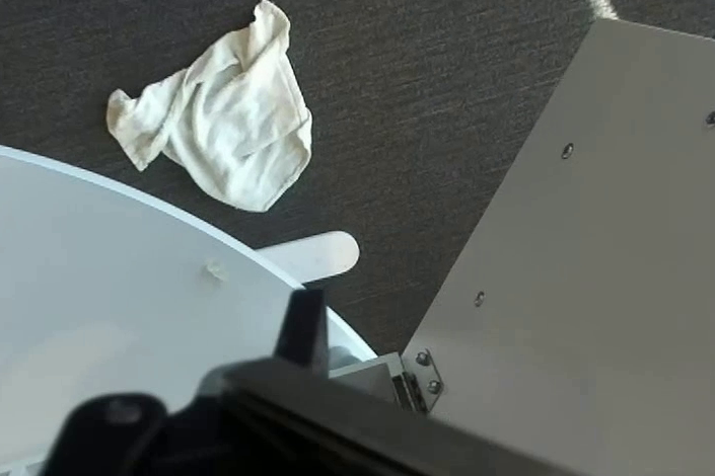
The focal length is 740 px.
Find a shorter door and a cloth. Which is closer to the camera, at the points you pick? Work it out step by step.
Shorter door: pixel (648, 249), depth ≈ 32.2 cm
Cloth: pixel (233, 112), depth ≈ 124.3 cm
Comparison: 32.2 < 124.3
Closer to the camera: shorter door
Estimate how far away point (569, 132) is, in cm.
42.6
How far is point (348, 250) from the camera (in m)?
1.39
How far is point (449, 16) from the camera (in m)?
1.27
